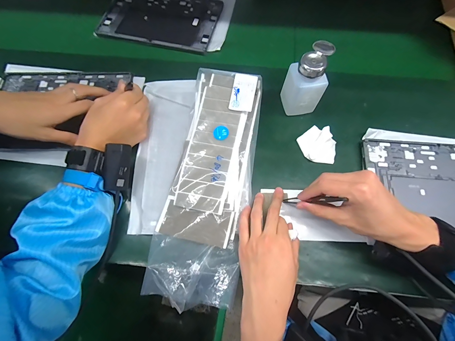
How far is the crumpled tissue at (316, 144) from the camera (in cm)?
40.4
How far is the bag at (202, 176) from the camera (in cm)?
36.8
